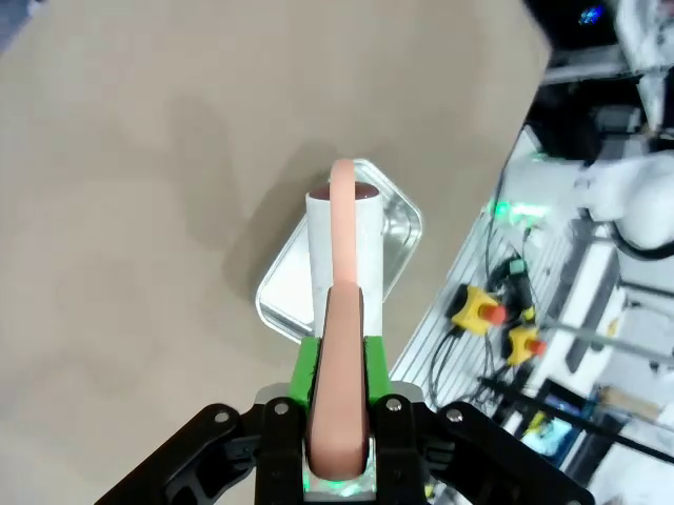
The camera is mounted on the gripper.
Q1. How far off is the spot at pixel (233, 225) from whoever took this picture?
A: 205 mm B: 671 mm C: 370 mm D: 1214 mm
A1. C

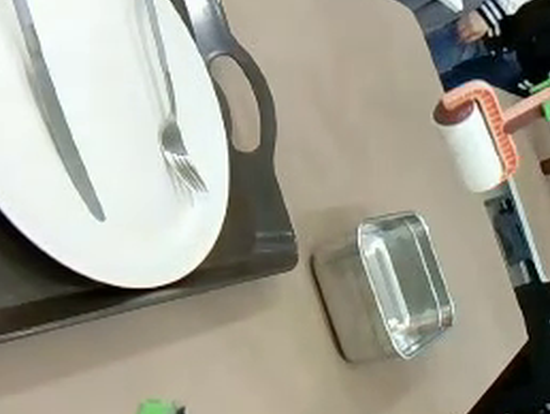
Q2. How far off is the spot at pixel (227, 73) from whoever took this picture?
A: 659 mm B: 424 mm
A2. A

